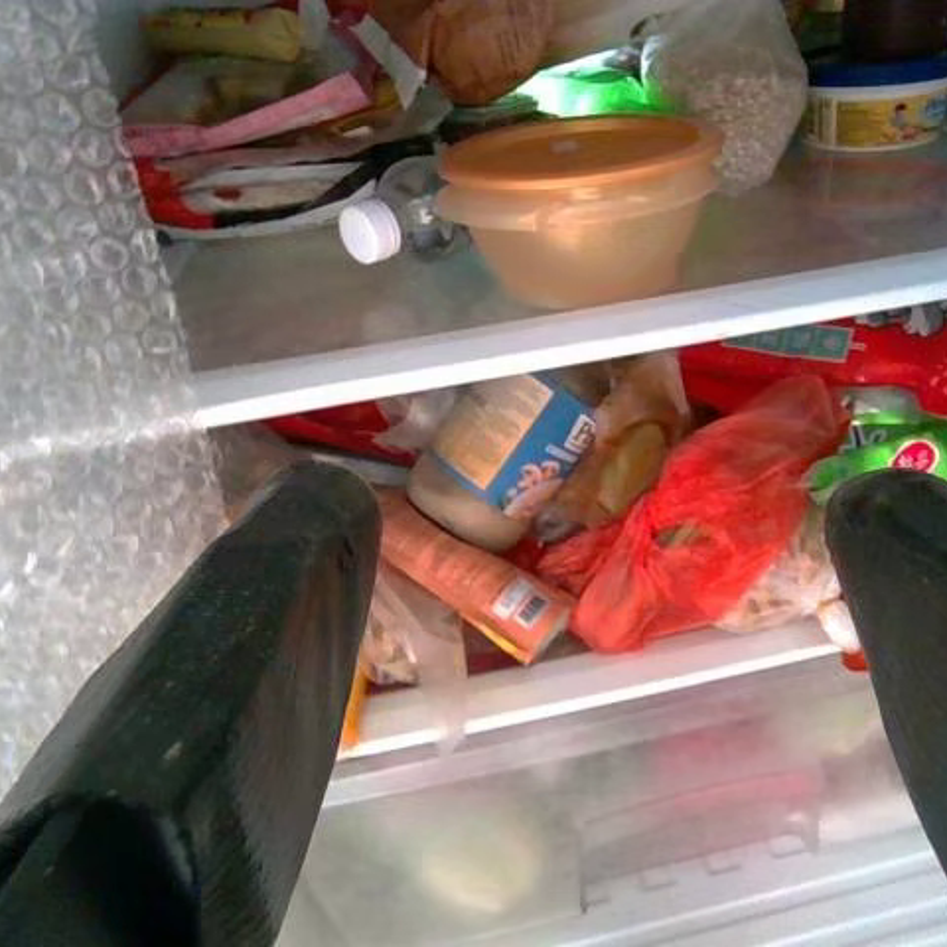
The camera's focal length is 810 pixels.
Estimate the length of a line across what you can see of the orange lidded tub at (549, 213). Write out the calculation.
Actual size ~ 11.2 cm
Edges: (441, 218), (701, 208)
Apparent size = sqrt((701 - 441)**2 + (218 - 208)**2) = 260 px
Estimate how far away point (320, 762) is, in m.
0.077
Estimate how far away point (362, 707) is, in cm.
47.3
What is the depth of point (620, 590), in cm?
47.9
